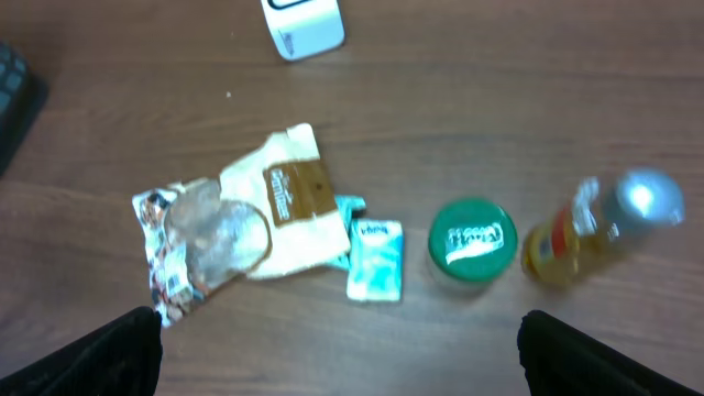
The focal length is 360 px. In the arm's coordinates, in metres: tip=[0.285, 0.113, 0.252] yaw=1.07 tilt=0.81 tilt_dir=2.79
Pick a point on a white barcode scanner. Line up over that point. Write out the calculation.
White barcode scanner: pixel (304, 21)
Going straight down, the gripper lands at: (391, 331)
Gap right in the image ≈ -0.091 m
Gap up in the image ≈ 0.352 m
Image right, in the arm's axes = (cos(yaw), sin(yaw)) = (cos(1.07), sin(1.07)) = (0.480, 0.877)
Image up, in the arm's axes = (-sin(yaw), cos(yaw)) = (-0.877, 0.480)
Move = gap right × image right + gap up × image up = -0.091 × (0.480, 0.877) + 0.352 × (-0.877, 0.480) = (-0.352, 0.089) m
Target = tip + move = (0.285, 0.113) + (-0.352, 0.089) = (-0.067, 0.202) m
Length of the move = √((-0.352)² + 0.089²) = 0.363 m
Lined up already (within 0.02 m)? 0.363 ≥ 0.02, so no
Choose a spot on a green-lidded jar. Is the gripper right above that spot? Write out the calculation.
Green-lidded jar: pixel (473, 240)
Going straight down, the gripper lands at: (391, 331)
Gap right in the image ≈ 0.068 m
Gap up in the image ≈ 0.065 m
Image right, in the arm's axes = (cos(yaw), sin(yaw)) = (cos(1.07), sin(1.07)) = (0.480, 0.877)
Image up, in the arm's axes = (-sin(yaw), cos(yaw)) = (-0.877, 0.480)
Move = gap right × image right + gap up × image up = 0.068 × (0.480, 0.877) + 0.065 × (-0.877, 0.480) = (-0.024, 0.091) m
Target = tip + move = (0.285, 0.113) + (-0.024, 0.091) = (0.261, 0.204) m
Length of the move = √((-0.024)² + 0.091²) = 0.094 m
Lined up (within 0.02 m)? 0.094 ≥ 0.02, so no
